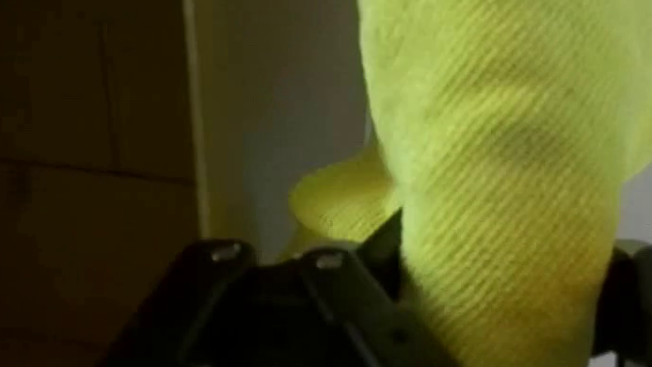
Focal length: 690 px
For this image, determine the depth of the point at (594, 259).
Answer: I'd say 0.137 meters.
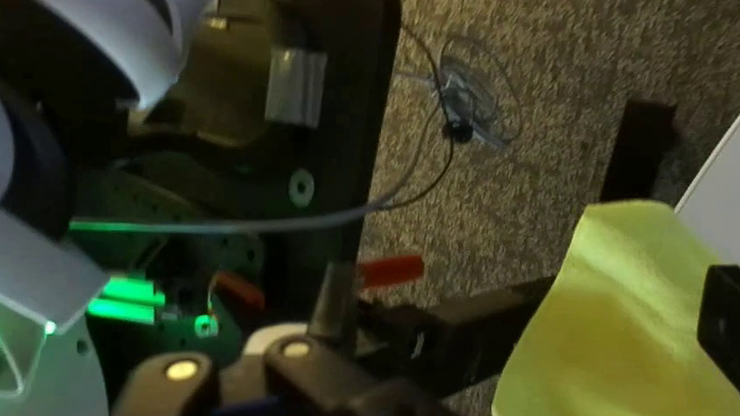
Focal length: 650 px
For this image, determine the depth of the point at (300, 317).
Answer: I'd say 0.370 meters.
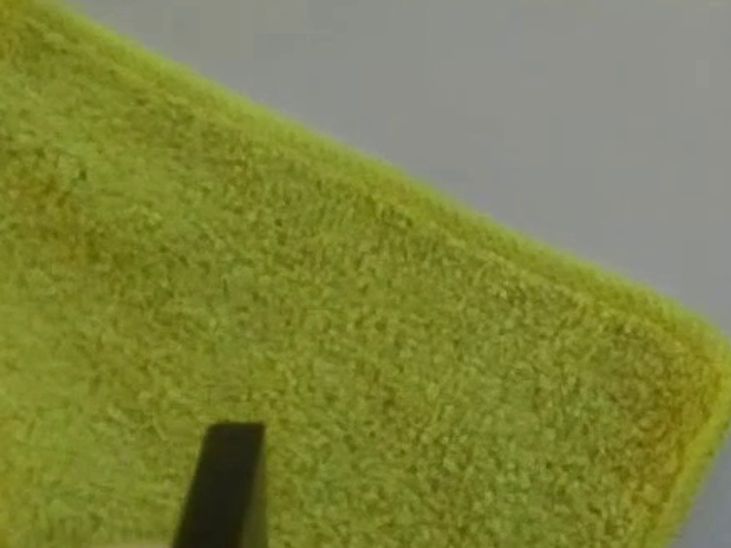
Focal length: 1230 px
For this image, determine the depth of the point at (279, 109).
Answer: I'd say 0.235 meters.
